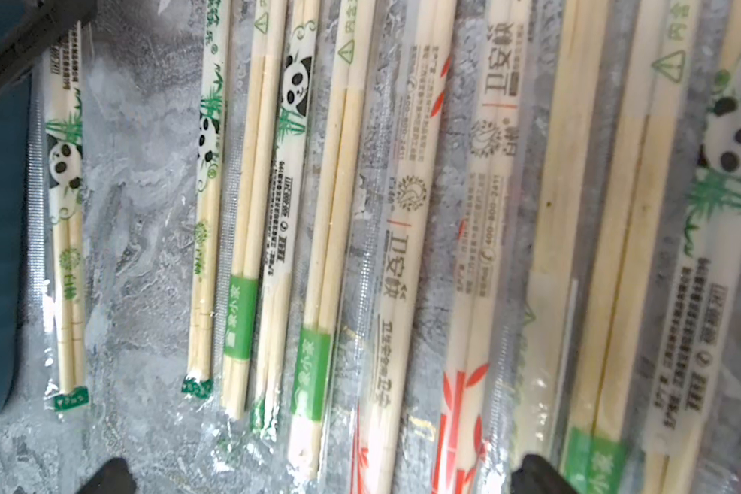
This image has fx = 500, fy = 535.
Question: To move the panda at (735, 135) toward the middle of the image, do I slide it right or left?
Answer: left

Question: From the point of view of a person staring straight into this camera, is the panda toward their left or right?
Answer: left

